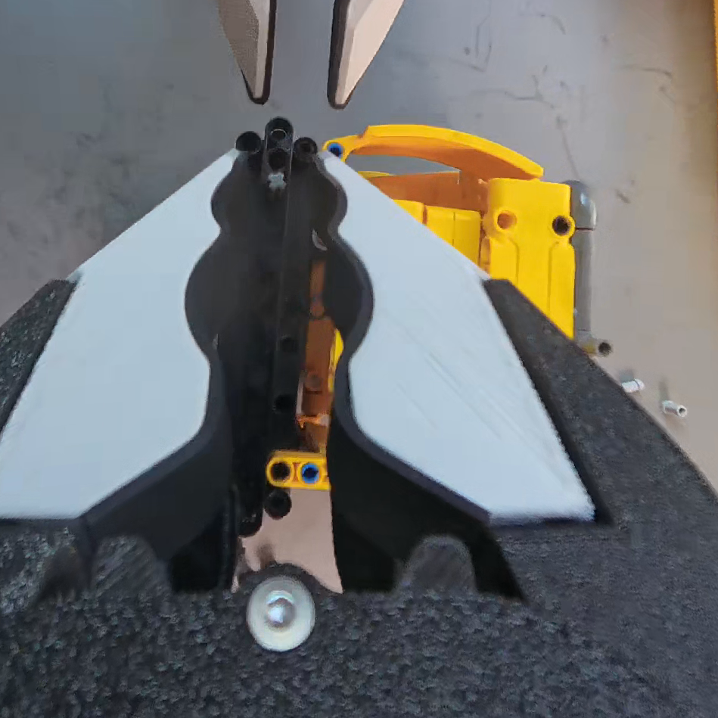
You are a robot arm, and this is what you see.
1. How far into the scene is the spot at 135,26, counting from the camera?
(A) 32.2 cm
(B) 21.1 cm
(B)
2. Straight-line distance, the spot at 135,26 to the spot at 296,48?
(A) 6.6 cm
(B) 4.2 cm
(A)
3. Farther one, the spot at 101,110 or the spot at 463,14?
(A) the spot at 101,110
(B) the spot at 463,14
(B)
